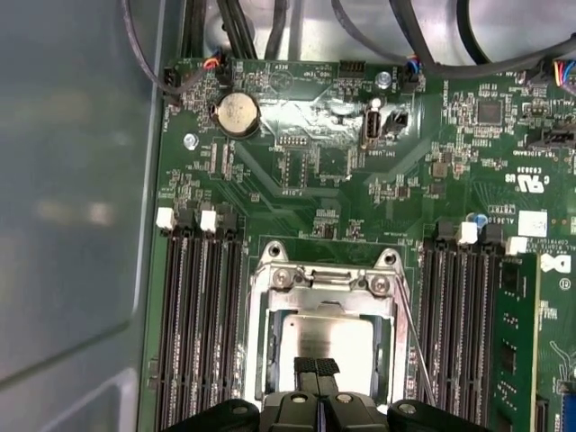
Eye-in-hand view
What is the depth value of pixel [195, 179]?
18.0 centimeters.
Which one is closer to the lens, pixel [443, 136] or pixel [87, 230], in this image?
Pixel [87, 230].
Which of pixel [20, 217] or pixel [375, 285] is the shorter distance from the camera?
Pixel [20, 217].
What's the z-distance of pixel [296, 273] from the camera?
16.8 centimeters.
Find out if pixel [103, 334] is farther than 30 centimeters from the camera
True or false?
False.
